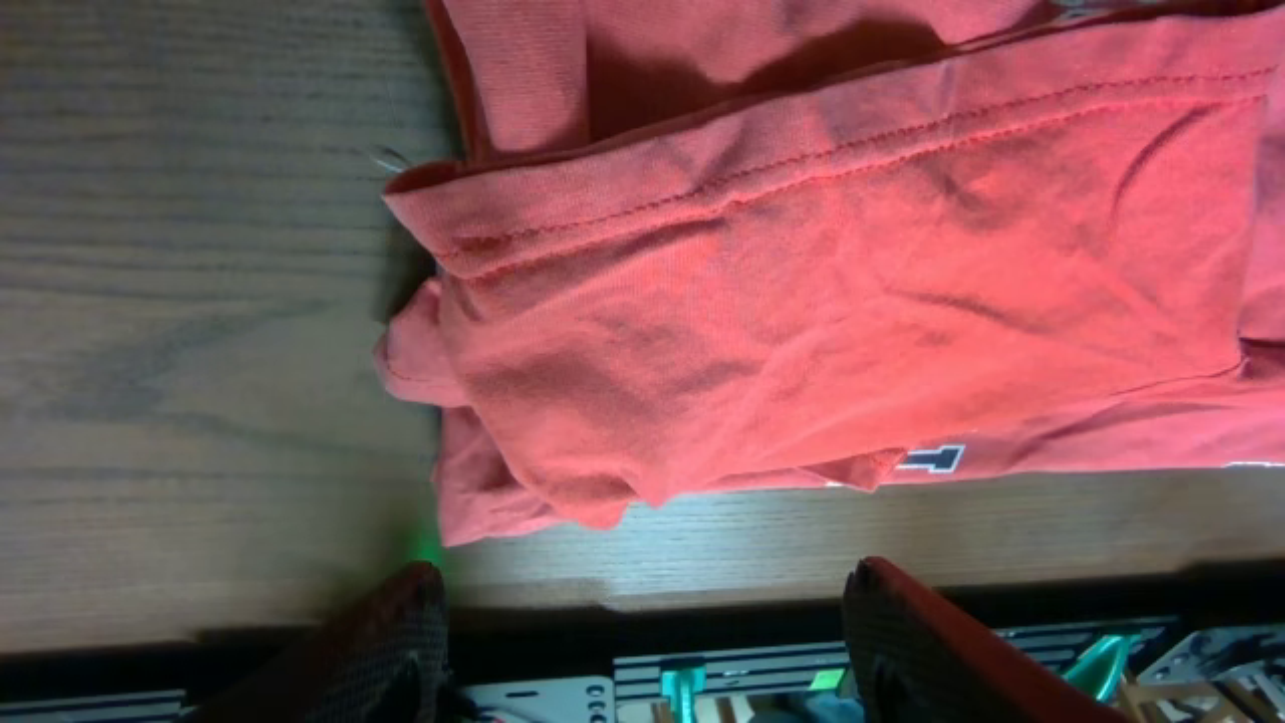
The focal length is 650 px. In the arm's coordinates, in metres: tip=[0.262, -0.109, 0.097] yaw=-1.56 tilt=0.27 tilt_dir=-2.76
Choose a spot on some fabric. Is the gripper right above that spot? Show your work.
Fabric: at (828, 231)
Where the gripper would land: (613, 311)
Error right in the picture ≈ 0.050 m
Error up in the picture ≈ 0.013 m
Picture right, in the arm's axes = (cos(yaw), sin(yaw)) = (cos(-1.56), sin(-1.56)) = (0.011, -1.000)
Picture up, in the arm's axes = (-sin(yaw), cos(yaw)) = (1.000, 0.011)
Move = error right × picture right + error up × picture up = 0.050 × (0.011, -1.000) + 0.013 × (1.000, 0.011) = (0.014, -0.050) m
New position = tip + move = (0.262, -0.109) + (0.014, -0.050) = (0.276, -0.159) m
Length of the move = √(0.014² + (-0.050)²) = 0.052 m
Lined up (within 0.02 m)? 0.052 ≥ 0.02, so no
